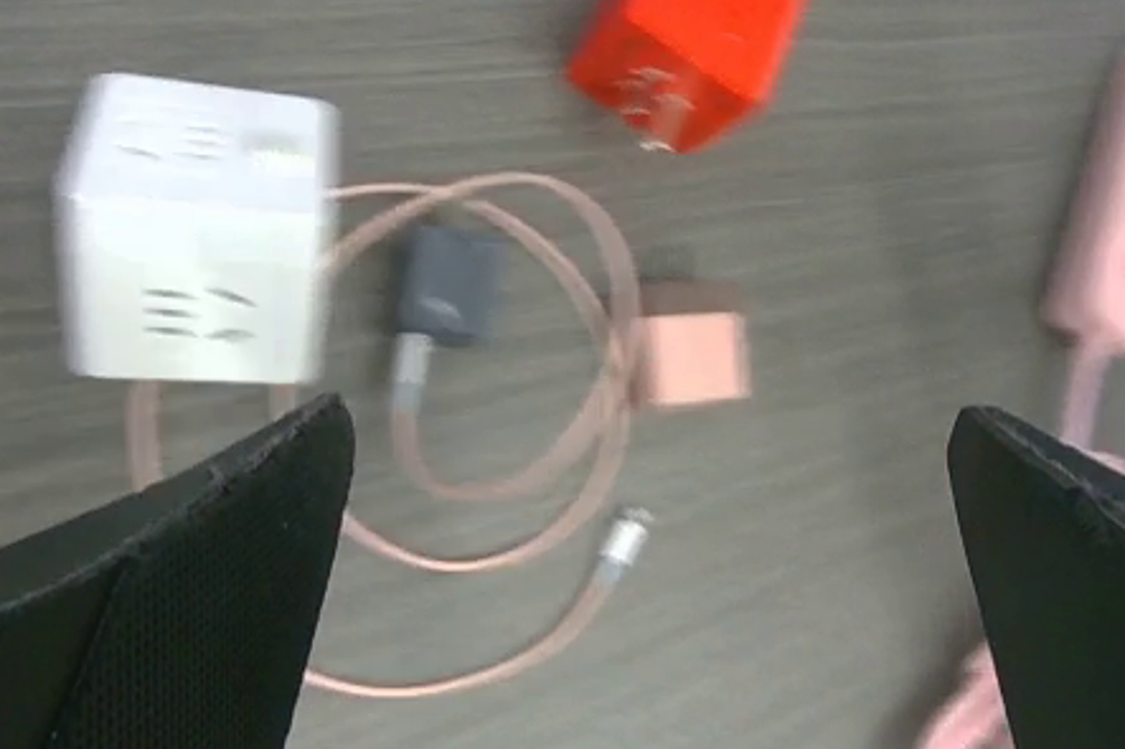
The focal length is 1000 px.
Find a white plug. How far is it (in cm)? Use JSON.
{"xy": [191, 189], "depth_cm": 24.1}
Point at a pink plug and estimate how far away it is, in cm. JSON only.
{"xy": [1105, 298], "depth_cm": 47.5}
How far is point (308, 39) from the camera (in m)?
0.341
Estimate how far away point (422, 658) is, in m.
0.318
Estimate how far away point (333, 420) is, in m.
0.142
